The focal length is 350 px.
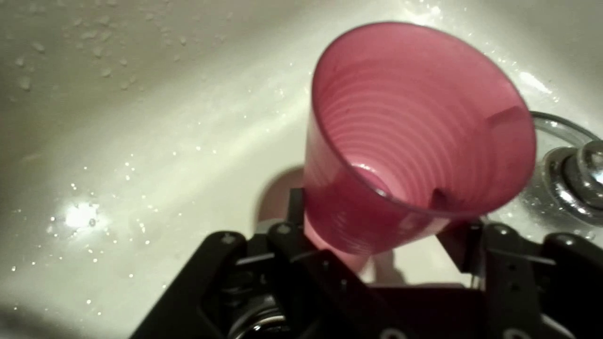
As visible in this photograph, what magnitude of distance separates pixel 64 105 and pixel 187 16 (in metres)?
0.077

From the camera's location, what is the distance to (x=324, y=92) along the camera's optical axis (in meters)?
0.131

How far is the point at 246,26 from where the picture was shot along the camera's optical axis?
22.4 centimetres

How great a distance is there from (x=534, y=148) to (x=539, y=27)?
0.832 feet

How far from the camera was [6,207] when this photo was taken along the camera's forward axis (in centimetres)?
17.2

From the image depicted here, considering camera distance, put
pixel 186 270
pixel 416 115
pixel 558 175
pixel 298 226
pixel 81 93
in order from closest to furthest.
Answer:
pixel 186 270
pixel 298 226
pixel 416 115
pixel 81 93
pixel 558 175

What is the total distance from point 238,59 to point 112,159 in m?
0.100

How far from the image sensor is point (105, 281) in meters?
0.168

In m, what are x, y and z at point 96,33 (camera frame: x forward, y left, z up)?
(0.156, 0.094, 0.062)

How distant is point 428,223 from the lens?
10.2cm

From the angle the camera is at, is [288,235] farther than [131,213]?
No

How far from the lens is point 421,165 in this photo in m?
0.160

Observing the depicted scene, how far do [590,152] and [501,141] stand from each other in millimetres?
159

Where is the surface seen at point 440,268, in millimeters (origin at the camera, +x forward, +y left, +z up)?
(212, -83, -60)

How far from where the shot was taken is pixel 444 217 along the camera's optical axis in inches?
3.93

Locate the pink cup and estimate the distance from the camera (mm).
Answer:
(415, 145), 157 mm

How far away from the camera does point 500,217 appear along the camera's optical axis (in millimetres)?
232
